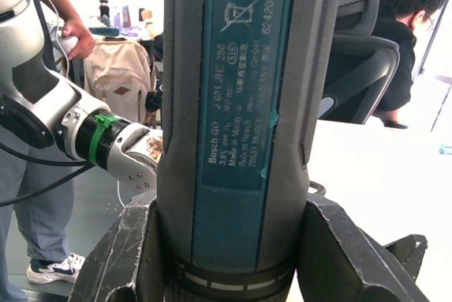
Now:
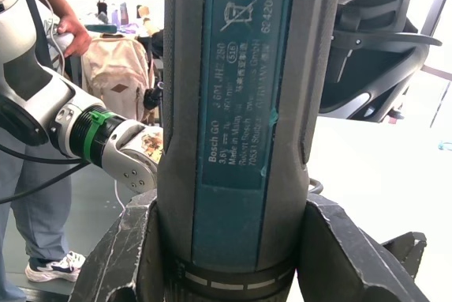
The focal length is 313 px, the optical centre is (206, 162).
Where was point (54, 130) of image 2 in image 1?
[60, 132]
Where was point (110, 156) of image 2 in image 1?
[115, 159]
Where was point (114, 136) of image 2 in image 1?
[120, 139]
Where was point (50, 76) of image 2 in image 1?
[57, 79]
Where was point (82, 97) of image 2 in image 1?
[88, 101]
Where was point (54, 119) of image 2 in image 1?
[61, 122]
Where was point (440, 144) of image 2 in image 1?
[441, 148]
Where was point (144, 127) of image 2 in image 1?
[149, 130]
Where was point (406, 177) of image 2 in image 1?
[407, 181]
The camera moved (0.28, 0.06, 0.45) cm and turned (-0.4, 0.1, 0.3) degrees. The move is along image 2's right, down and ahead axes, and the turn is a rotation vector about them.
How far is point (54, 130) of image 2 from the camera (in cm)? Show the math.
In image 1: (60, 132)
Lens distortion: small
Without the rotation = (60, 132) rotated by (0.4, -0.1, -0.3) degrees = (59, 131)
Disparity in x = 59 - 54 = 5 px, too small to triangulate
Estimated depth: about 29.1 cm
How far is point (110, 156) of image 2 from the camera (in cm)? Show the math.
In image 1: (115, 159)
Lens distortion: small
Without the rotation = (115, 159) rotated by (0.4, -0.1, -0.3) degrees = (114, 157)
Disparity in x = 114 - 110 = 4 px, too small to triangulate
Estimated depth: about 27.6 cm
